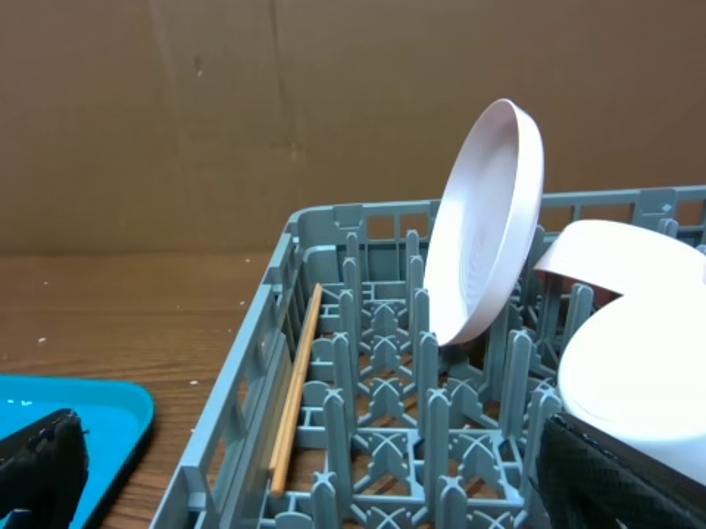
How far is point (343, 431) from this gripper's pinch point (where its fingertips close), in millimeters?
165

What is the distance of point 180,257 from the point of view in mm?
648

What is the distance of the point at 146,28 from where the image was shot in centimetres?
54.1

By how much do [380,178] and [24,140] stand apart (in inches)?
19.38

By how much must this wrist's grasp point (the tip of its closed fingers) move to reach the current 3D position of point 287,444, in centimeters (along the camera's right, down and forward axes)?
(-3.3, 8.0, 20.7)

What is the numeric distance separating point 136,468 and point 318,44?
0.46 meters

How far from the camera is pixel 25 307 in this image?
544 millimetres

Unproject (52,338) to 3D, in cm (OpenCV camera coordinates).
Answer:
(-32.0, 7.9, 48.0)

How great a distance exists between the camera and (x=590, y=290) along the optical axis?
324 millimetres

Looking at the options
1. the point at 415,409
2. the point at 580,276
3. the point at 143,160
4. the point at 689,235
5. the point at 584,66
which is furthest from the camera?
the point at 143,160

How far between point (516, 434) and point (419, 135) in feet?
1.21

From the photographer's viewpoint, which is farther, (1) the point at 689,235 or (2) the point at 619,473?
(1) the point at 689,235

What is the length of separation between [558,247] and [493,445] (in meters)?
0.15

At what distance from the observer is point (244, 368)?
0.27 meters

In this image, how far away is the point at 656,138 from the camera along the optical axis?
0.55 meters

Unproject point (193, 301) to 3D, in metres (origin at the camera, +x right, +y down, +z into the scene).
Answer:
(-0.183, 0.043, 0.532)

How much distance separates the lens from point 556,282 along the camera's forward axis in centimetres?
35.7

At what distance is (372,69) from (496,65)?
0.13 m

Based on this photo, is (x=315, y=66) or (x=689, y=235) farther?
(x=315, y=66)

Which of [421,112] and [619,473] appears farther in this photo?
[421,112]

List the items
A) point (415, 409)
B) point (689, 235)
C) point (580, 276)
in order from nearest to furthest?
1. point (580, 276)
2. point (415, 409)
3. point (689, 235)

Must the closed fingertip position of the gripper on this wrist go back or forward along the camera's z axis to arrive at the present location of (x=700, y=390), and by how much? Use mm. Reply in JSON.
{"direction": "forward", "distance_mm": 125}

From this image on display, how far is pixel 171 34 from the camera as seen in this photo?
542mm

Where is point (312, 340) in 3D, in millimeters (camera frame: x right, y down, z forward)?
(-36, 65, 412)

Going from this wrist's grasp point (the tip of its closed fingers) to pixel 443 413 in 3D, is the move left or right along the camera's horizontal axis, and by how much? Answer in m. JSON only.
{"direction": "right", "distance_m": 0.053}

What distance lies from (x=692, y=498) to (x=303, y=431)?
285 millimetres

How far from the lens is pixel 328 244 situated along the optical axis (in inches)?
19.35
